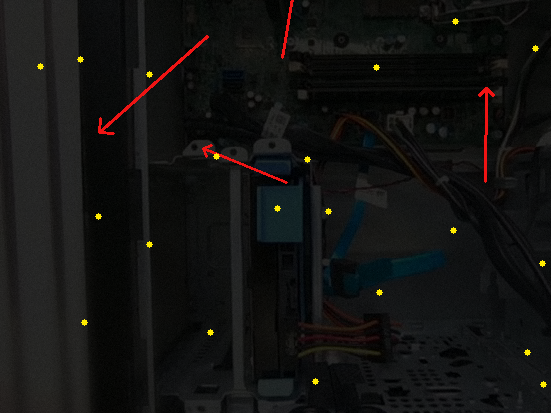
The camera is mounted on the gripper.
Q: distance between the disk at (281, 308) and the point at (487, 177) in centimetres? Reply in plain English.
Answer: About 21.8 cm.
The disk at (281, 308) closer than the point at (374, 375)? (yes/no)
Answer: Yes
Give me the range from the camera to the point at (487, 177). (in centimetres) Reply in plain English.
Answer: Roughly 34.7 cm.
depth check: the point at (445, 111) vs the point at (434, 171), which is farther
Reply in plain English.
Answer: I'd go with the point at (445, 111).
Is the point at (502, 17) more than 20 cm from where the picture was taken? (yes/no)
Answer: Yes
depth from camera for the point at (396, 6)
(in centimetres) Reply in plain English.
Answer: It's about 34.1 cm away.
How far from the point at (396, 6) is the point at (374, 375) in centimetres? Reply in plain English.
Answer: Around 26.5 cm, point to point.
